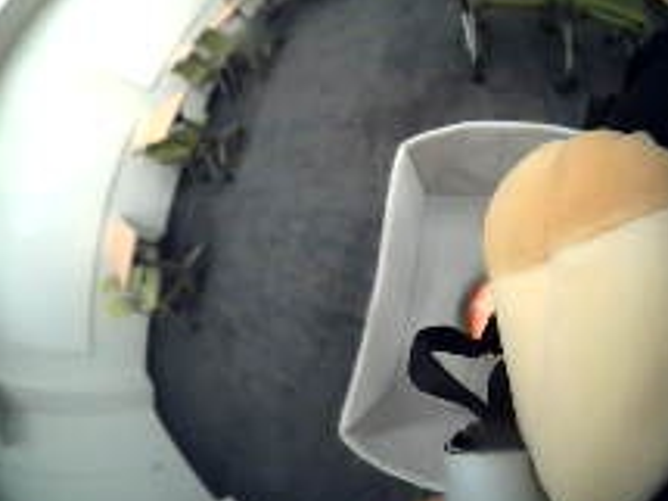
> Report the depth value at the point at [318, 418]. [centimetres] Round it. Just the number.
121
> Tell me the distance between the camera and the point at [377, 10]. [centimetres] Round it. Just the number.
124
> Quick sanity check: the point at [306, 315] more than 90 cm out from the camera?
yes
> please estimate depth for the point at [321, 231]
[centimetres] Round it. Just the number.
132
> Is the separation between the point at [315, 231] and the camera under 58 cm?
no
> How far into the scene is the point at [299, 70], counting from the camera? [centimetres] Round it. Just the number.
156
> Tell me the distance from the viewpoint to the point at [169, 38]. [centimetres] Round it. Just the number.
140
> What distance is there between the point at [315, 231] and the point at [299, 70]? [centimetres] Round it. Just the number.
135
